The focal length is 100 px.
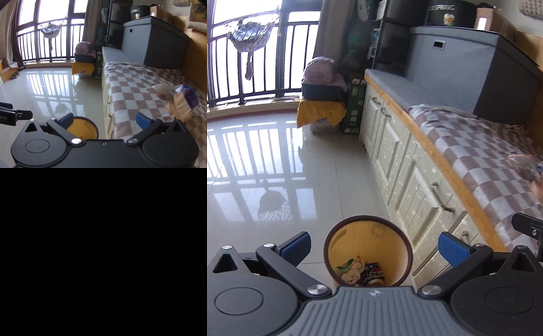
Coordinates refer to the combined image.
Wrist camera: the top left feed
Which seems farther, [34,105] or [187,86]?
[34,105]

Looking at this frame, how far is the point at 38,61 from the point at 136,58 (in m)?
2.253

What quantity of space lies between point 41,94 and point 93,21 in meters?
1.465

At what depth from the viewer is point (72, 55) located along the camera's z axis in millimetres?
1910

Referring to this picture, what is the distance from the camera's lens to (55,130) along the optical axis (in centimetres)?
6.6

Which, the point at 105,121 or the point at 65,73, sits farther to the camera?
the point at 65,73

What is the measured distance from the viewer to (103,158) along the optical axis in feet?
0.137

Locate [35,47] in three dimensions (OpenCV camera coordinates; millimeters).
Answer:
(-1635, -986, 1636)

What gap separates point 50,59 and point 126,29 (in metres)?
1.785

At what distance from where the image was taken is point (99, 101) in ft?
3.678

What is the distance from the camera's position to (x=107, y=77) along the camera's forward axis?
43.3 centimetres

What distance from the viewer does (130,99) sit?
0.302 meters

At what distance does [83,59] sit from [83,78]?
0.337 metres

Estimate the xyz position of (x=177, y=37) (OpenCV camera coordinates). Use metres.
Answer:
(0.488, -0.358, 0.449)

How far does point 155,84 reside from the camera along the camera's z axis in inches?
16.63

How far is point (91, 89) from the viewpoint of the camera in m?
1.300

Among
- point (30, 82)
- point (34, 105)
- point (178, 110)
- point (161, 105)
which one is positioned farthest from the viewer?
point (30, 82)
